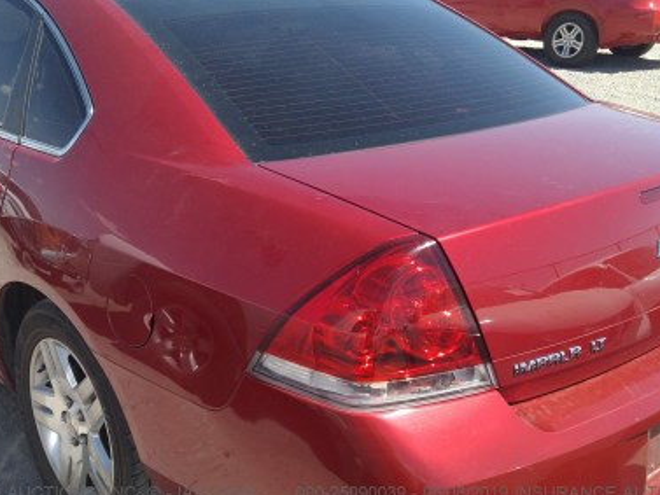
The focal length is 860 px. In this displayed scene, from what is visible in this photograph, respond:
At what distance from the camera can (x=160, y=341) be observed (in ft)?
6.59

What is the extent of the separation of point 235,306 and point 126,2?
3.85 ft

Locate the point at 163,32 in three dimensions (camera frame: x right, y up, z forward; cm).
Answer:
(-47, 61, 242)

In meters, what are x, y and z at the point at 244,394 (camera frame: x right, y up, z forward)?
(-0.18, -0.32, 1.82)

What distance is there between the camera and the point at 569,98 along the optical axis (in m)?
2.87

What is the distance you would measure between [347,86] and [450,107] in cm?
31

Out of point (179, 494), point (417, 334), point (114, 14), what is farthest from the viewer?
point (114, 14)

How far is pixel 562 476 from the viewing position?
1.79 meters

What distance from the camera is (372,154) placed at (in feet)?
7.05

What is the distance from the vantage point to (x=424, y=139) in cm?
229

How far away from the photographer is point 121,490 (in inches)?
91.0

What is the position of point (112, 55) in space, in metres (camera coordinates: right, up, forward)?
(-0.60, 0.54, 2.38)

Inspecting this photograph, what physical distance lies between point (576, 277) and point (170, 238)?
91 cm

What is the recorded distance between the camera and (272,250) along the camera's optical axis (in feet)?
5.96

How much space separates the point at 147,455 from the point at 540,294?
3.45ft

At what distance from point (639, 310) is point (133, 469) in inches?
52.9

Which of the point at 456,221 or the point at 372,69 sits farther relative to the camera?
the point at 372,69

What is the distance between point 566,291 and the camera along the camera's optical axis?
1.84 m

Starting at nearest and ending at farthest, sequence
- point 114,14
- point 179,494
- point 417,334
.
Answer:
1. point 417,334
2. point 179,494
3. point 114,14

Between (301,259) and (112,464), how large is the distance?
0.98 metres

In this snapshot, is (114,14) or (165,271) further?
(114,14)

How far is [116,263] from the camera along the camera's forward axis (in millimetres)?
2101

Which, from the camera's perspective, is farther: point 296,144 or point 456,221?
point 296,144
